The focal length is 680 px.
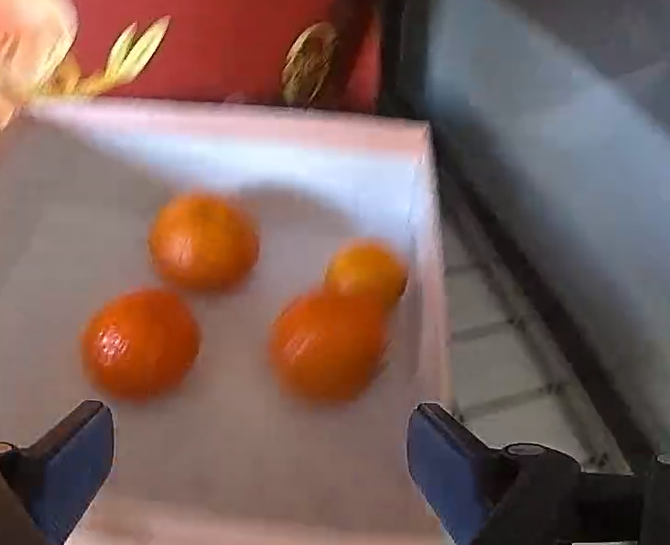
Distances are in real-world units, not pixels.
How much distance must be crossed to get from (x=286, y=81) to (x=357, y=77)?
0.04 m

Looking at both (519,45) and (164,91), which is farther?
(164,91)

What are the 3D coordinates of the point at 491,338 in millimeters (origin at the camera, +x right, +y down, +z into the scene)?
(69, 29, 293)

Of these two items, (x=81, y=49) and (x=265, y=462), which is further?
(x=81, y=49)

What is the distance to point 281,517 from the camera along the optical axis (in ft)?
0.74

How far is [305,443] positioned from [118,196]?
0.15m

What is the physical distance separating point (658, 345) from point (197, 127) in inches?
8.32

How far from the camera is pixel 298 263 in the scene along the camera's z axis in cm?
31.9

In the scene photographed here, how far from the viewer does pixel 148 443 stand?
24.4 centimetres

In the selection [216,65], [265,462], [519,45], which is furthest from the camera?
[216,65]

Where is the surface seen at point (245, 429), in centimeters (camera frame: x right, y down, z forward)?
(-3.3, 5.9, 25.2)

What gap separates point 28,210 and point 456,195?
0.690 feet

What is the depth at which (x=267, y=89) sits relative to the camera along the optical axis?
1.025 feet

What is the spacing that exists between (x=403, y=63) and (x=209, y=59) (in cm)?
12.3

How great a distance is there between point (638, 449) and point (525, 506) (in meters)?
0.16

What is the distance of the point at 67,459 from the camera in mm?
99

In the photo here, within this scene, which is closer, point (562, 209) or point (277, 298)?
point (562, 209)

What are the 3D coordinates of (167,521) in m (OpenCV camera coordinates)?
(-0.040, 0.062, 0.157)

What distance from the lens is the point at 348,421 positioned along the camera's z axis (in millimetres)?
257

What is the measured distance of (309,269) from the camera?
12.45 inches

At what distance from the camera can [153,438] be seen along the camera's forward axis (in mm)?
246

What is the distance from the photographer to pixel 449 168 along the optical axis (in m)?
0.35

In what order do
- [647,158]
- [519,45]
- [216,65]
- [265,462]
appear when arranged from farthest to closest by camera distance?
[216,65], [519,45], [265,462], [647,158]
